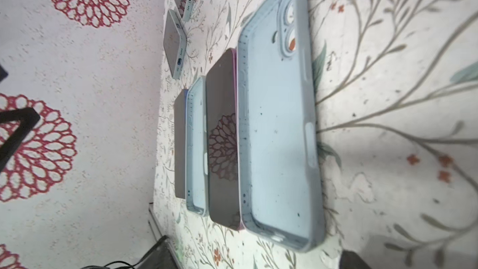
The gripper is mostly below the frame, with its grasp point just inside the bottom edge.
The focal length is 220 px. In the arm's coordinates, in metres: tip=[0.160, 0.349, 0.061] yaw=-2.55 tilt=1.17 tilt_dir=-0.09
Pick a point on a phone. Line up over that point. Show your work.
Phone: pixel (173, 32)
Spot straight below the gripper: (314, 250)
Offset right in the image ≈ -0.301 m
Offset up in the image ≈ 0.267 m
Image right, in the arm's axes = (cos(yaw), sin(yaw)) = (cos(-2.55), sin(-2.55)) = (-0.830, -0.558)
Image up, in the arm's axes = (-sin(yaw), cos(yaw)) = (0.558, -0.830)
Move = offset right × image right + offset up × image up = -0.301 × (-0.830, -0.558) + 0.267 × (0.558, -0.830) = (0.399, -0.054) m
Target = tip + move = (0.160, 0.349) + (0.399, -0.054) = (0.559, 0.295) m
Distance to move = √(0.399² + (-0.054)²) = 0.403 m
Lined up to begin with (within 0.02 m)? 0.403 ≥ 0.02, so no
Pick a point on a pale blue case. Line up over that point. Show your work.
Pale blue case: pixel (280, 184)
Spot straight below the gripper: (314, 250)
Offset right in the image ≈ -0.031 m
Offset up in the image ≈ 0.029 m
Image right, in the arm's axes = (cos(yaw), sin(yaw)) = (cos(-2.55), sin(-2.55)) = (-0.830, -0.558)
Image up, in the arm's axes = (-sin(yaw), cos(yaw)) = (0.558, -0.830)
Move = offset right × image right + offset up × image up = -0.031 × (-0.830, -0.558) + 0.029 × (0.558, -0.830) = (0.042, -0.007) m
Target = tip + move = (0.160, 0.349) + (0.042, -0.007) = (0.202, 0.342) m
Distance to move = √(0.042² + (-0.007)²) = 0.043 m
Lined up to begin with (within 0.02 m)? 0.043 ≥ 0.02, so no
